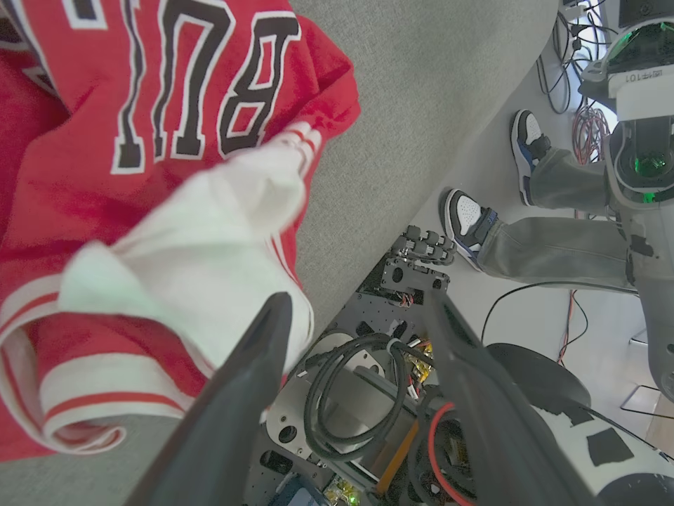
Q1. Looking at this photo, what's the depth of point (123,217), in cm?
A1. ~13.8 centimeters

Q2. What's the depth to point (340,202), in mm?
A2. ~233 millimeters

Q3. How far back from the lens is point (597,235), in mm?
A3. ~678 millimeters

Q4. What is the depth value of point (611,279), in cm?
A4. ~65.7 centimeters

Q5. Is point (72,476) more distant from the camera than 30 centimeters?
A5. No

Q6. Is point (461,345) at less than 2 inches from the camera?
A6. No

